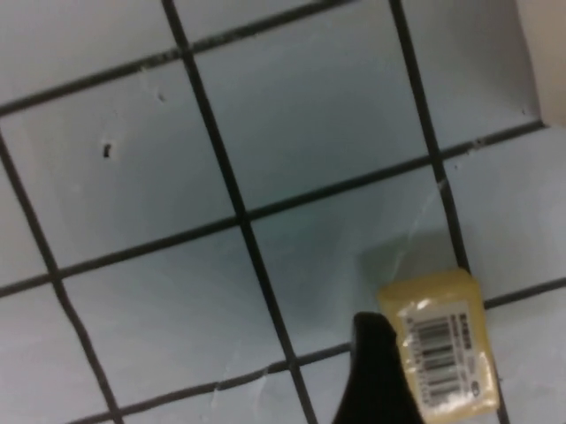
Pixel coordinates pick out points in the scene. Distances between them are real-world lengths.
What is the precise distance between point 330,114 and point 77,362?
95mm

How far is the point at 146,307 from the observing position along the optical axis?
14.4 cm

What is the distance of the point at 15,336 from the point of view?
145 millimetres

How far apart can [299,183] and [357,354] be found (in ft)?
0.184

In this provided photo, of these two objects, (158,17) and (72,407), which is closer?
(158,17)

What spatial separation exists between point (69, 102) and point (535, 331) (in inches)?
5.33

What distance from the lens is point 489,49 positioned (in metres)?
0.131

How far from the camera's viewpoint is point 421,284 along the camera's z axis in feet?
0.454

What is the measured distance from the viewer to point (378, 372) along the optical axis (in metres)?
0.086

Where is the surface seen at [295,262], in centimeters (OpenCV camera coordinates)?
(0.4, 1.2, 14.1)

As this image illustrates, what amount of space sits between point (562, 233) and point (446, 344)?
42 millimetres

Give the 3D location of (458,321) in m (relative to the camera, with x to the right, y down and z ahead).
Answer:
(0.045, 0.026, 0.135)

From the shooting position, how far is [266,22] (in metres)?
0.129

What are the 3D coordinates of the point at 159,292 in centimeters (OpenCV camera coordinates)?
(-3.2, 2.0, 14.3)

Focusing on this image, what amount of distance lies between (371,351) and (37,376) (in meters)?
0.101

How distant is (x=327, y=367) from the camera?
0.147 meters

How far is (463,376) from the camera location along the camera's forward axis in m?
0.138

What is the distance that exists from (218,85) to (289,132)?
0.83 inches

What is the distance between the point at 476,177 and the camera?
0.137 m
